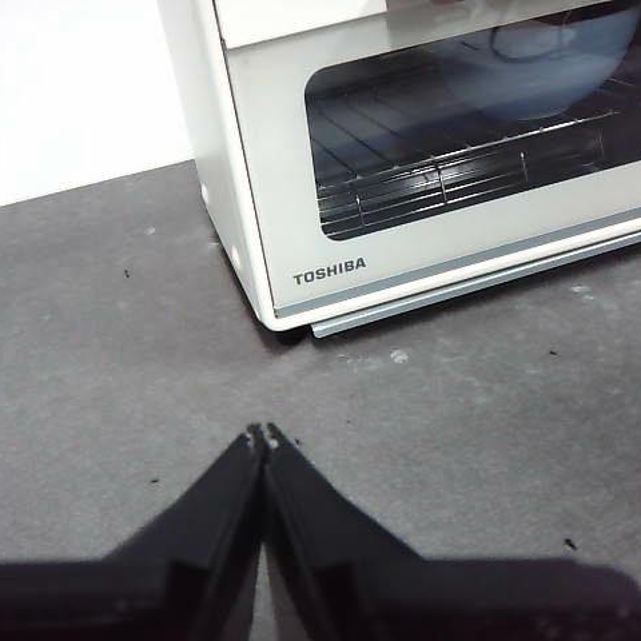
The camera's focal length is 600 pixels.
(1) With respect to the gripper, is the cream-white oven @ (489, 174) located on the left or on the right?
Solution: That's right.
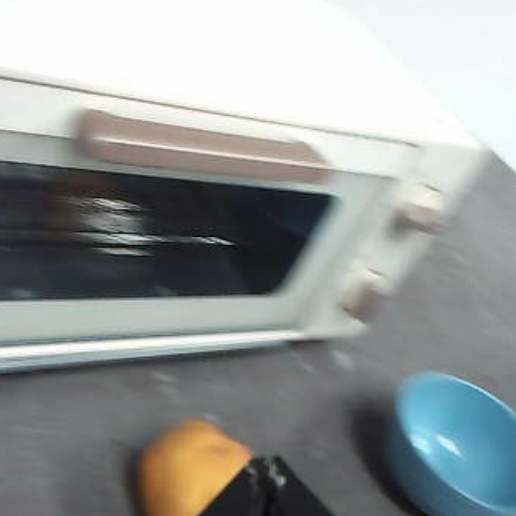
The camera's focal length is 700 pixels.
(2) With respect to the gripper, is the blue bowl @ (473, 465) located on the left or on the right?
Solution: That's right.
